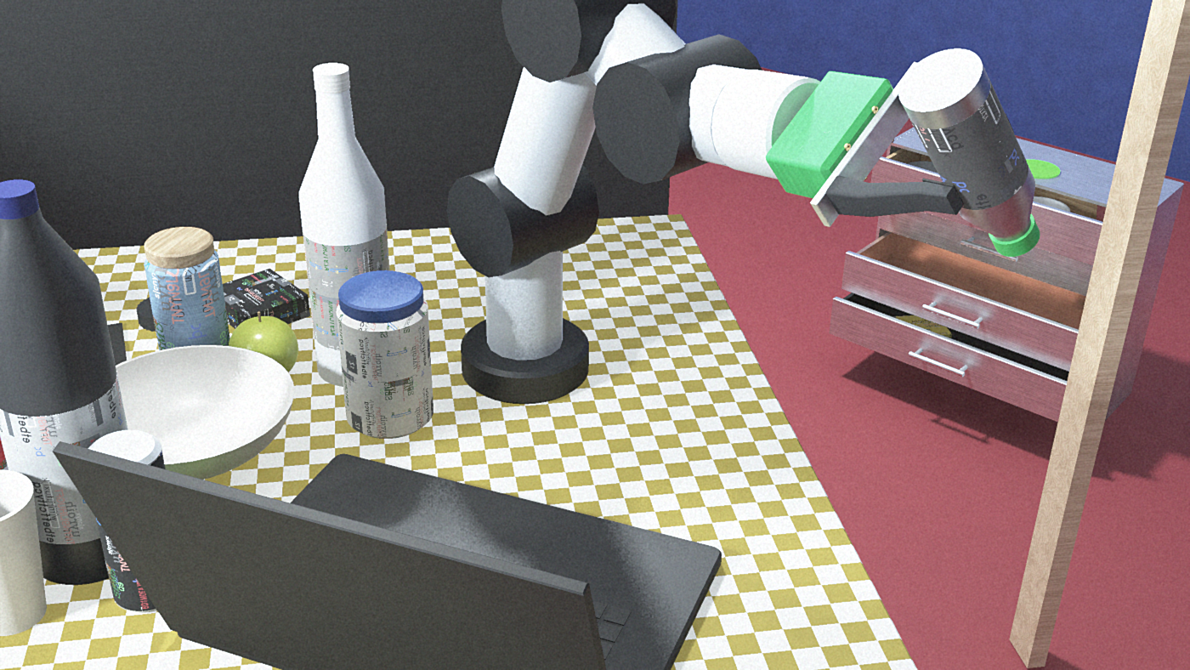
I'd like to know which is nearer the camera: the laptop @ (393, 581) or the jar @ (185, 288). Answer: The laptop.
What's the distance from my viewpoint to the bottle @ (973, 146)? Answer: 801 millimeters.
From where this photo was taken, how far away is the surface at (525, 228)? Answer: 1168 millimeters.
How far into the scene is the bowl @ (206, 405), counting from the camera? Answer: 1234 millimeters.
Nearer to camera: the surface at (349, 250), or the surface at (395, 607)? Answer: The surface at (395, 607).
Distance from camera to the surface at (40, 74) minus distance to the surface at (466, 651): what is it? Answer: 711 millimeters.
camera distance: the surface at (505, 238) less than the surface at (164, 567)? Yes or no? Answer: No.
